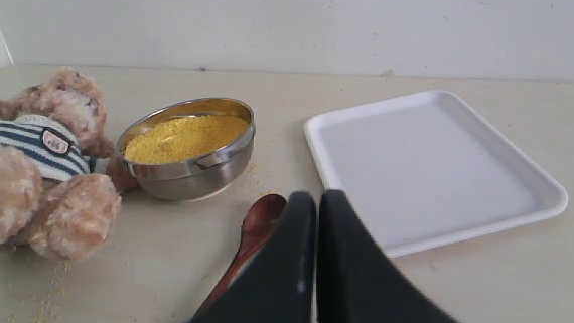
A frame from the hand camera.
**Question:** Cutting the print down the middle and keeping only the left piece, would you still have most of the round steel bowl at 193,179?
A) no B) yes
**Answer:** B

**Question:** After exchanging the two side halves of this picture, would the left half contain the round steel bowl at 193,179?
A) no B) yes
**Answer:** A

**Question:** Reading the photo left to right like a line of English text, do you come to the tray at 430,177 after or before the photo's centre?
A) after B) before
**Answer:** A

